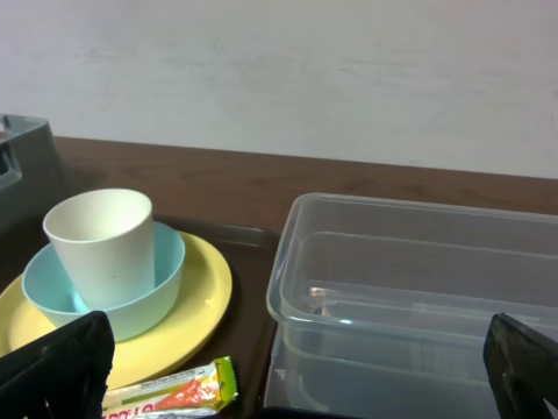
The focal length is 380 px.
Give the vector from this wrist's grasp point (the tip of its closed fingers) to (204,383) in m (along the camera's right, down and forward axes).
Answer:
(-0.052, 0.079, 0.153)

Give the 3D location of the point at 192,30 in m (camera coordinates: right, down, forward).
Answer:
(-0.126, -0.260, 0.552)

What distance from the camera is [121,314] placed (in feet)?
0.889

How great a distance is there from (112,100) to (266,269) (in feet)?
1.440

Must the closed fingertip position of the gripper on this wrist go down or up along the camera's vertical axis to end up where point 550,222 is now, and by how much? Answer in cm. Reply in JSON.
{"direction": "up", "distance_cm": 2.5}

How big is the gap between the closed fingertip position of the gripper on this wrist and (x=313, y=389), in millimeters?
149

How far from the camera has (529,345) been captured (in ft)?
0.246

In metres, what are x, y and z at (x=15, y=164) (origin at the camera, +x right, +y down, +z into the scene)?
(-0.283, -0.048, 0.414)

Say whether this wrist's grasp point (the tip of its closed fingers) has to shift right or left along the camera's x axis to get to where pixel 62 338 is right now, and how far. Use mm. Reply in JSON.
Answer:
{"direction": "left", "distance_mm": 49}

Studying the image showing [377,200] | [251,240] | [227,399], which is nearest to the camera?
[227,399]

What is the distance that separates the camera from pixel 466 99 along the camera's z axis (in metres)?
0.522

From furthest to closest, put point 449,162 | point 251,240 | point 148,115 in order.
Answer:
point 148,115
point 449,162
point 251,240

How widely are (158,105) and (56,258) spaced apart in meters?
0.370

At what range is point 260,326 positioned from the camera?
1.019ft

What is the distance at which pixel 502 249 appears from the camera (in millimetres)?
287

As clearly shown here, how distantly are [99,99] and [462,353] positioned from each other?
648 mm

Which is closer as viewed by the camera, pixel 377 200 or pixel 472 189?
pixel 377 200

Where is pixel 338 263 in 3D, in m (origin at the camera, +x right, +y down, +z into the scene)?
(0.052, 0.047, 0.326)

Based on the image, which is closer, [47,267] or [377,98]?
[47,267]

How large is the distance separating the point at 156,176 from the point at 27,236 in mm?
187

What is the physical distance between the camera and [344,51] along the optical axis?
0.525 meters

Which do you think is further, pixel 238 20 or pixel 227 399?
pixel 238 20

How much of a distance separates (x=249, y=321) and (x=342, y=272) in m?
0.091

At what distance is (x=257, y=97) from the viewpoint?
1.907 feet

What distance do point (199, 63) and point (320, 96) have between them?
0.189 m

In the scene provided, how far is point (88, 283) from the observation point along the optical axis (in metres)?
0.279

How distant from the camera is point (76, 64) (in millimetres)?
611
